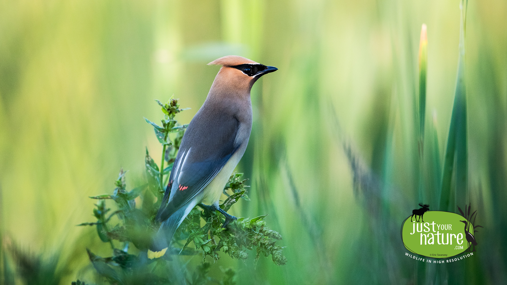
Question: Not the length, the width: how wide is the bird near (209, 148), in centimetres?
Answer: about 4.1 centimetres

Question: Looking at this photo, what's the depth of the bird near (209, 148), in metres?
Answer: about 0.302 metres

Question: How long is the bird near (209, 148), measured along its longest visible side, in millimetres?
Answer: about 147 millimetres

